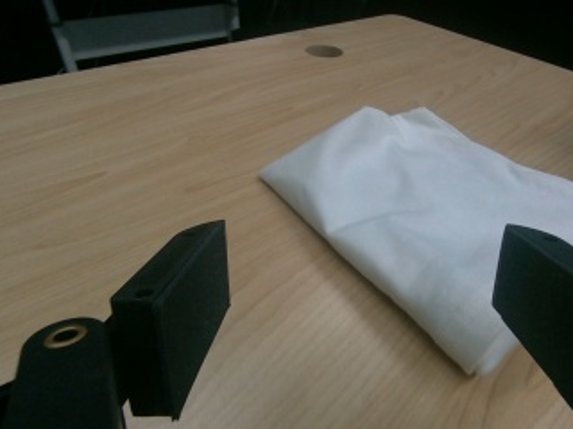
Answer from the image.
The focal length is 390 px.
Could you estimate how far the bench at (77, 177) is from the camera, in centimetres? about 28.5 centimetres
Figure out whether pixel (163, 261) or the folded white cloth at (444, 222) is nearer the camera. pixel (163, 261)
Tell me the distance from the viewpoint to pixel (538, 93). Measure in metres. about 0.424 metres
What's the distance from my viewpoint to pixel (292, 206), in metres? about 0.256 metres
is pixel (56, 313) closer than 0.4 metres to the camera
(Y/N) Y
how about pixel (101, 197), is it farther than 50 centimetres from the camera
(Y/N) N
